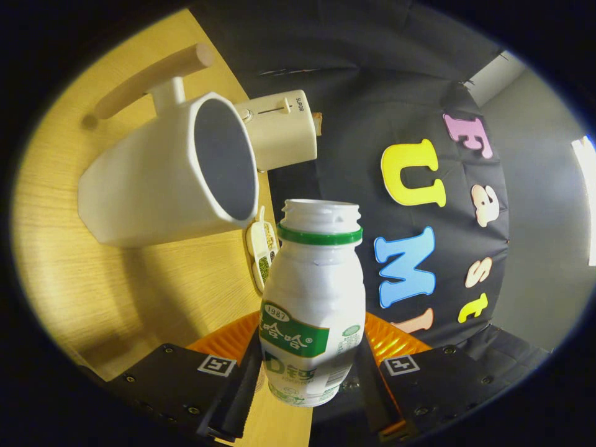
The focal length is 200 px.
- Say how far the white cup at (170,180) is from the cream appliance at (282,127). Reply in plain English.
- The direct distance between the white cup at (170,180) and the cream appliance at (282,127) works out to 34.2 centimetres.
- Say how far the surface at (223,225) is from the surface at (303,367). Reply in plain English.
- The direct distance between the surface at (223,225) and the surface at (303,367) works out to 9.5 centimetres.
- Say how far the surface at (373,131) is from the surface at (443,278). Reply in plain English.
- The direct distance between the surface at (373,131) and the surface at (443,278) works out to 79.7 centimetres.
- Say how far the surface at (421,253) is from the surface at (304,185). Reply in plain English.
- The direct distance between the surface at (421,253) and the surface at (304,185) works out to 55.5 centimetres.
